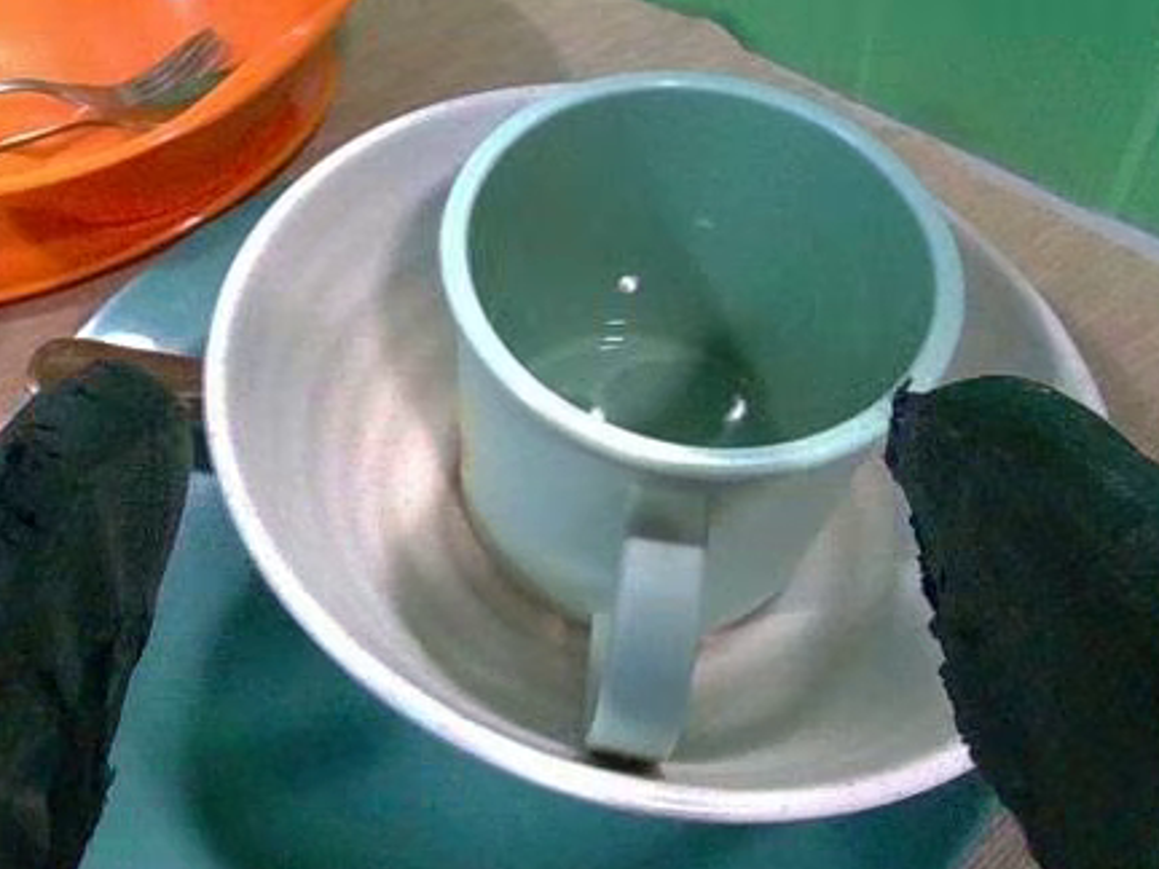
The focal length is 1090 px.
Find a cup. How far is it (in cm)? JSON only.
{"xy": [698, 280], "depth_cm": 22.9}
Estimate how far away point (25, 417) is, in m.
0.083
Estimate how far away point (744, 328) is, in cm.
23.0
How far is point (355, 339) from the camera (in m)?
0.221
